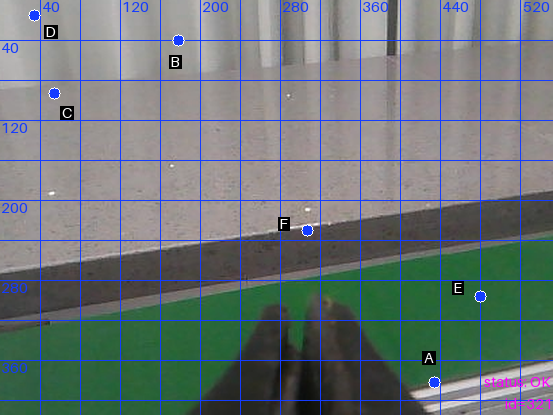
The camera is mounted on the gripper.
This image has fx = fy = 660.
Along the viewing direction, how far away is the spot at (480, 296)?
Relative to the camera, the spot at (480, 296) sits at a depth of 49.7 centimetres.
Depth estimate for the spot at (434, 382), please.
The range from the camera to the spot at (434, 382) is 41.6 centimetres.
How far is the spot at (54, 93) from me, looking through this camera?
Relative to the camera, the spot at (54, 93) sits at a depth of 107.8 centimetres.
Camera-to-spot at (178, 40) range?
The z-distance from the camera to the spot at (178, 40) is 117.2 centimetres.
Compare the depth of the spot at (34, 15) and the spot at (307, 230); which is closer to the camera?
When the spot at (34, 15) and the spot at (307, 230) are compared by distance to the camera, the closer is the spot at (307, 230).
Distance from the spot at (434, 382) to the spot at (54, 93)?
The distance separating the spot at (54, 93) and the spot at (434, 382) is roughly 85.3 centimetres.
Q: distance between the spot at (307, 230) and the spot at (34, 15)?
The Euclidean distance from the spot at (307, 230) to the spot at (34, 15) measures 74.1 centimetres.
